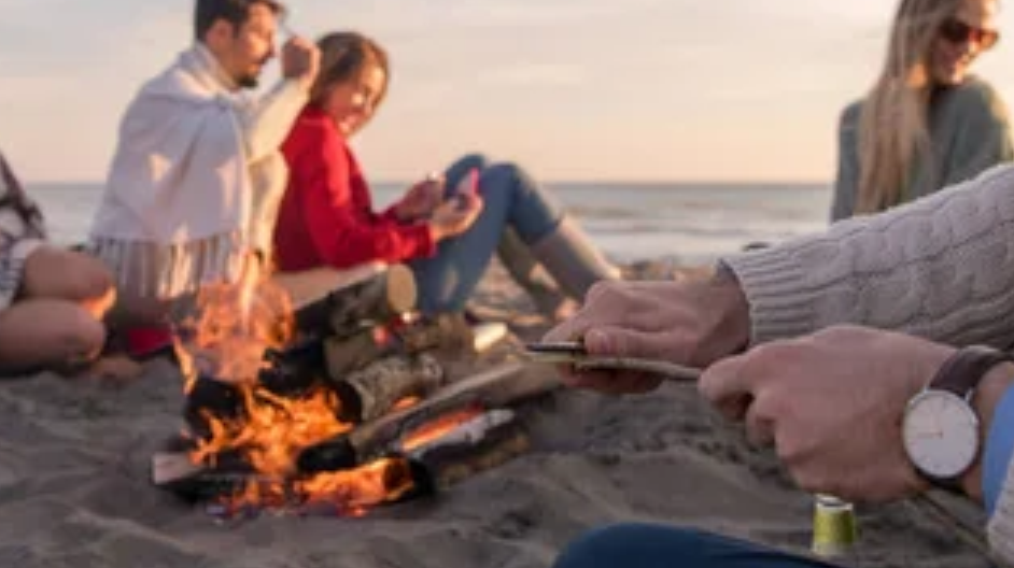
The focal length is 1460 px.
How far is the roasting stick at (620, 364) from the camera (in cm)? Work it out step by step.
Edge pixels: (524, 345), (698, 379)
True span ≈ 25.0 cm
Span in the image = √((698 − 524)² + (379 − 345)²) = 177 px
Distance = focal length × true span ÷ span in the image = 1460 × 25.0 ÷ 177 = 206.2 cm
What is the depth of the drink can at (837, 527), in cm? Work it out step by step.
Edge pixels: (831, 496), (831, 558)
True span ≈ 13.1 cm
Span in the image = 558 − 496 = 62 px
Distance = focal length × true span ÷ span in the image = 1460 × 13.1 ÷ 62 = 308.5 cm
